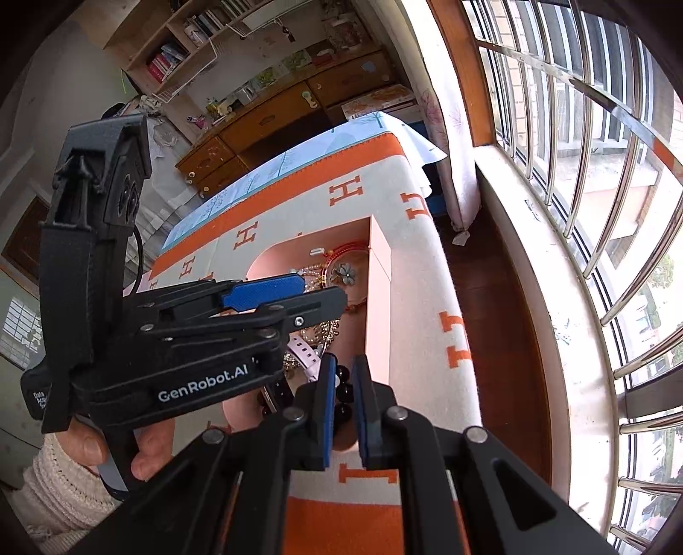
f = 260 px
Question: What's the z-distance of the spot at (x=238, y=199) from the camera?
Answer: 48.4 cm

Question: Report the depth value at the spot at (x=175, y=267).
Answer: 48.6 cm

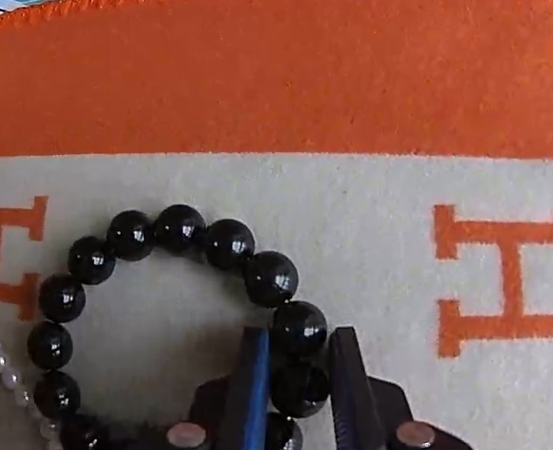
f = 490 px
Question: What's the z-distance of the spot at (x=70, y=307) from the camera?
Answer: 13.8 cm

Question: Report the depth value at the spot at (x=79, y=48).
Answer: 17.5 cm

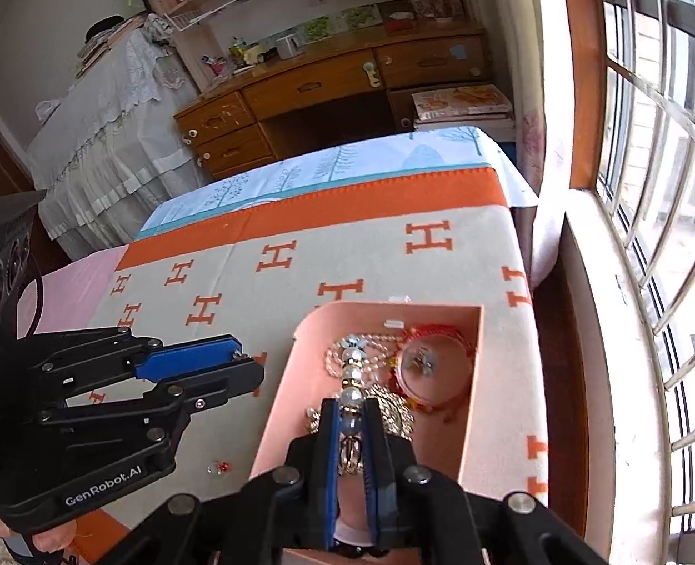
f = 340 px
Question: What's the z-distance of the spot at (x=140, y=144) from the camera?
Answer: 116.9 cm

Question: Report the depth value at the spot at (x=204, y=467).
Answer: 24.6 cm

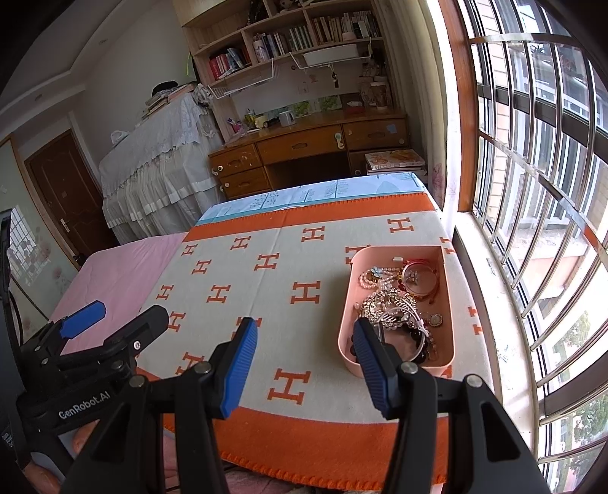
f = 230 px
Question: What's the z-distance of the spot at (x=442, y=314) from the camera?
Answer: 25.2 cm

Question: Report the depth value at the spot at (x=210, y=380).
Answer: 6.9 cm

